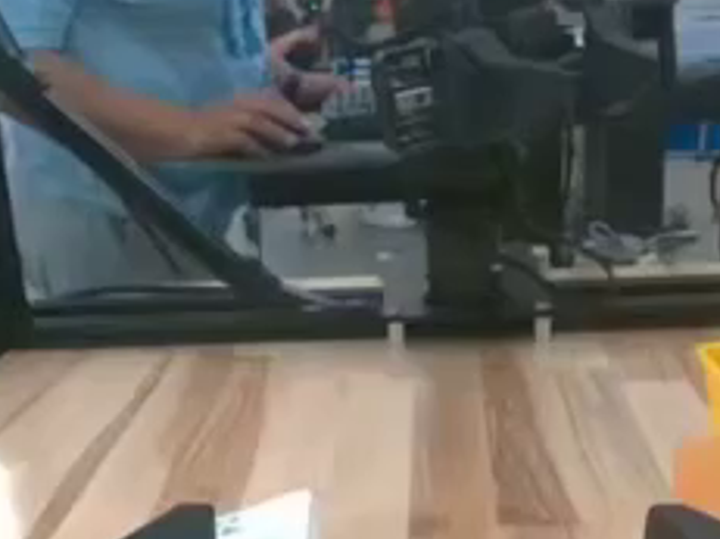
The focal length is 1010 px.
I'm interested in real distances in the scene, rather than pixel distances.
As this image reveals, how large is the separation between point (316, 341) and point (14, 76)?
0.943ft

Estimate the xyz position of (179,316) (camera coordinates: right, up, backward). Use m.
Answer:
(-0.139, -0.037, -0.781)

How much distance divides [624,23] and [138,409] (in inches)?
14.76

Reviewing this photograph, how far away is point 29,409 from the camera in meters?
0.663

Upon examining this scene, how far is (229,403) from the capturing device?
650 mm

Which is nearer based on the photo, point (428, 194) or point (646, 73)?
point (646, 73)

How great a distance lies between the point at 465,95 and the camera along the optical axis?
55.5cm

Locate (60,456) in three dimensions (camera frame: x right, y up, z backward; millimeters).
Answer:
(-176, -110, -587)

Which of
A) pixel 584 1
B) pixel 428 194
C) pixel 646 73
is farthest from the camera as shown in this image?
pixel 428 194

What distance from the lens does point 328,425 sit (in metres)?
0.607

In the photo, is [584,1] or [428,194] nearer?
[584,1]

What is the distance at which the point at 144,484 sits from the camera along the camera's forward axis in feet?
1.786

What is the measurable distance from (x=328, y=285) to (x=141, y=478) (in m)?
0.309

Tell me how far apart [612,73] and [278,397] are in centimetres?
28.2

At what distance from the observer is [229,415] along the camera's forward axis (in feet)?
2.074

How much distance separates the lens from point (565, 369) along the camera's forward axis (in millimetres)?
679

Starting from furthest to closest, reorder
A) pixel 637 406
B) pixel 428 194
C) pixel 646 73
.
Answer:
pixel 428 194 → pixel 637 406 → pixel 646 73

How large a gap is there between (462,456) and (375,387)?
12.0 centimetres

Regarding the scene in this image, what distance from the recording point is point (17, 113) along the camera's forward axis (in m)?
0.748

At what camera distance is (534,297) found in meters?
0.746

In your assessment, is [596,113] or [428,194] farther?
[428,194]

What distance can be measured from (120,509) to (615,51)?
35.4 centimetres

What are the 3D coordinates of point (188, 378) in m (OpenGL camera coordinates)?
(-0.119, -0.076, -0.699)
